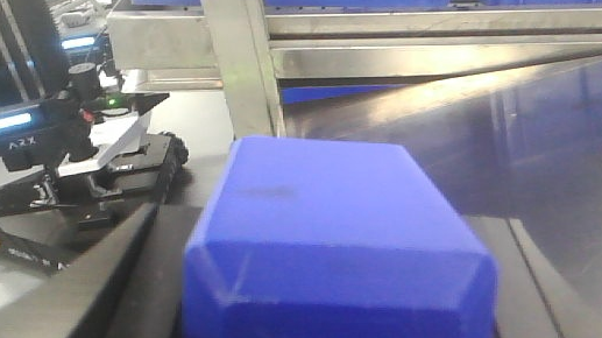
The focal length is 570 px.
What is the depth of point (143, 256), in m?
0.097
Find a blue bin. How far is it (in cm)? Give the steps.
Location: (339, 288)
Endpoints: (184, 285), (495, 287)
Span in the image = sqrt((495 - 184)**2 + (287 - 285)**2) = 311 px
Physical span ~ 4.0 cm
Depth = focal length * physical span / span in the image = 570 * 4.0 / 311 = 7.3 cm
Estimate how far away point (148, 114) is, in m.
1.618
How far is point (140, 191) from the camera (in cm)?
166.9
